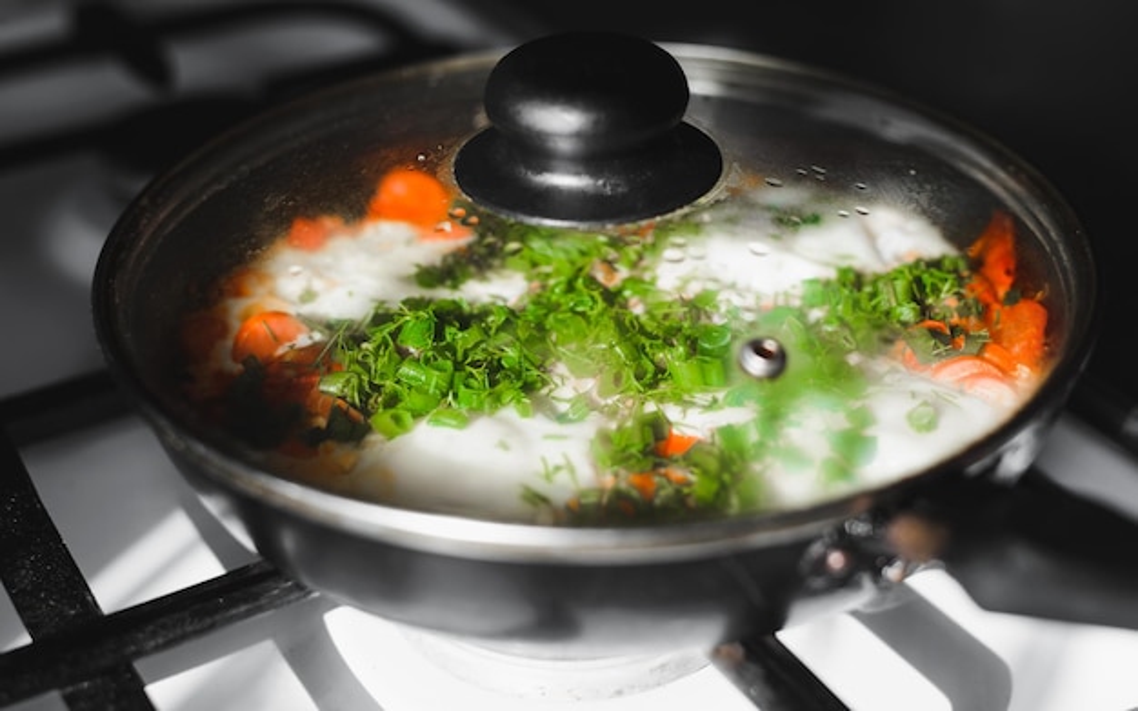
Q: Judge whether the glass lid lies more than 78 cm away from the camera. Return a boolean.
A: False
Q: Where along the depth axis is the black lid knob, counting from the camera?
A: 44.1 cm
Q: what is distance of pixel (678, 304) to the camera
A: 48.8 cm
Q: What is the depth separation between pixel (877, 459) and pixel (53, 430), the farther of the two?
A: 15.3 cm
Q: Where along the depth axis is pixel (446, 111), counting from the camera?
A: 54.8 cm
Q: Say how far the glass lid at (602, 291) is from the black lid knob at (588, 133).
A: 6.6 cm
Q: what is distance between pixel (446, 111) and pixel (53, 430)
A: 16.8 cm
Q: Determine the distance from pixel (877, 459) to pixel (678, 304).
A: 7.8 cm
